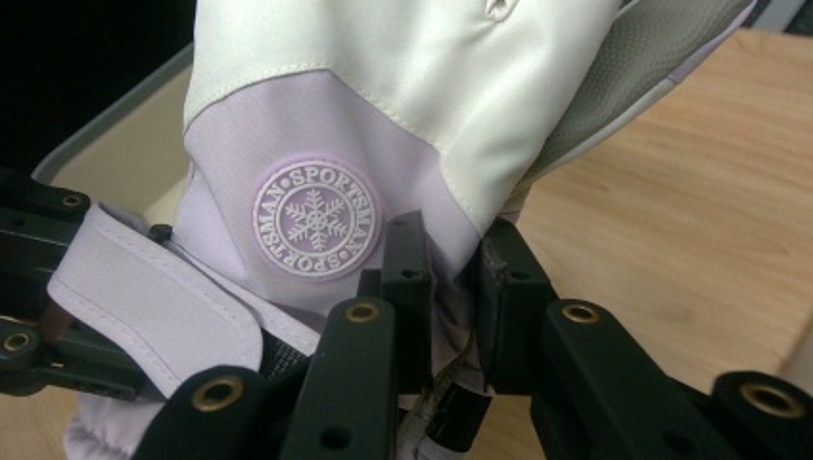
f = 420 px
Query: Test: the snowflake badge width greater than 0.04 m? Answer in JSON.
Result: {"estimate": false}
